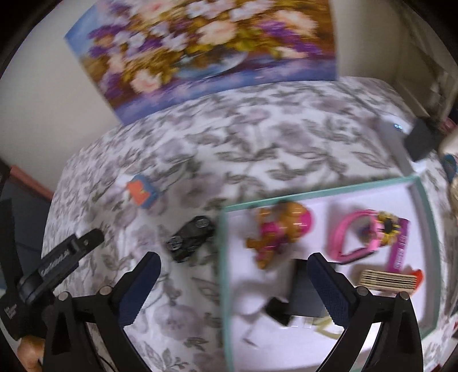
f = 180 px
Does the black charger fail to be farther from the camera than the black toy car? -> yes
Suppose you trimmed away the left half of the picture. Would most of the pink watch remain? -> yes
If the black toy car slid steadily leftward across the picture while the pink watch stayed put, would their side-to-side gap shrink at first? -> no
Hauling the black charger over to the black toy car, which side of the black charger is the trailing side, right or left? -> right
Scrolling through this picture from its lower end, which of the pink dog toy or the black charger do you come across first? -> the black charger
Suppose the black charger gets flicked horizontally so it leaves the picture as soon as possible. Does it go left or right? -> right
